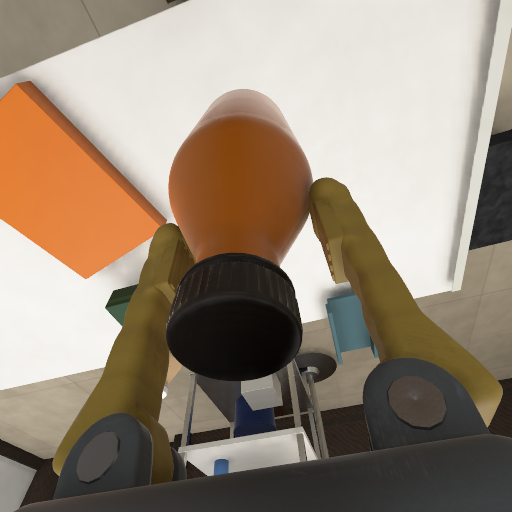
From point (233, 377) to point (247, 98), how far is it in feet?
0.494

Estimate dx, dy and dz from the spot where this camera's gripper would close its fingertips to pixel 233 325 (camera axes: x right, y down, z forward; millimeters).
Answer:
(-2, 27, -72)

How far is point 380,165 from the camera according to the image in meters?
0.511

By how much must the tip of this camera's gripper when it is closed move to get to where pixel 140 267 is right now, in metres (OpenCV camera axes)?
(-0.250, 0.037, 0.496)

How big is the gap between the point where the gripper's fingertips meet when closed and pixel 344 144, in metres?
0.421

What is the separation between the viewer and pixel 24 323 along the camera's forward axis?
28.61 inches

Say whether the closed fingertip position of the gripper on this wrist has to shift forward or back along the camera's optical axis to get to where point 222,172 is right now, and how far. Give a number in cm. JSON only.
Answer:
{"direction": "back", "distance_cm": 3.7}

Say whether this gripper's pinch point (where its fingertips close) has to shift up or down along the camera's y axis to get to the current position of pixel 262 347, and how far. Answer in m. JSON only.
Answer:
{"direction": "down", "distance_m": 0.033}

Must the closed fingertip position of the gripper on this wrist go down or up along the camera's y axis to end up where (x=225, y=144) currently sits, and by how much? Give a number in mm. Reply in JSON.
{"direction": "up", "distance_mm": 29}

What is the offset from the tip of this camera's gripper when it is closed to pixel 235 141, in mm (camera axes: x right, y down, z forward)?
(-5, -30, -29)

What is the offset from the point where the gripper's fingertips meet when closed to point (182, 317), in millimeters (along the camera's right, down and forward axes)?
(-13, 25, -74)

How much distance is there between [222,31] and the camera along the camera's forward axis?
0.388 metres

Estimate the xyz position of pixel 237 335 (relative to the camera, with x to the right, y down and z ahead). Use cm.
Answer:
(-0.4, 1.8, 6.5)

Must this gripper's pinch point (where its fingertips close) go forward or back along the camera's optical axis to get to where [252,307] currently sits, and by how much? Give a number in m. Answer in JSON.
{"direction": "back", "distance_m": 0.075}

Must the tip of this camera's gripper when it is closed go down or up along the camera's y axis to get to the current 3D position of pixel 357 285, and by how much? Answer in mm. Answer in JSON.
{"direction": "down", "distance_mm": 21}

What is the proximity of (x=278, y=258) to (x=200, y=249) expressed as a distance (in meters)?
0.024

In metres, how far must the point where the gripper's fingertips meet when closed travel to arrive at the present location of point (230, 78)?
0.380

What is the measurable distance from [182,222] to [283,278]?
0.052 m

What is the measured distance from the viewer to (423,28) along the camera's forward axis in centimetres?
39.5

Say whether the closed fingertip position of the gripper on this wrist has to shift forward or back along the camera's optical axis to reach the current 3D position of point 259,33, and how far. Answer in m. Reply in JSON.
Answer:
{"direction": "forward", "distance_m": 0.256}
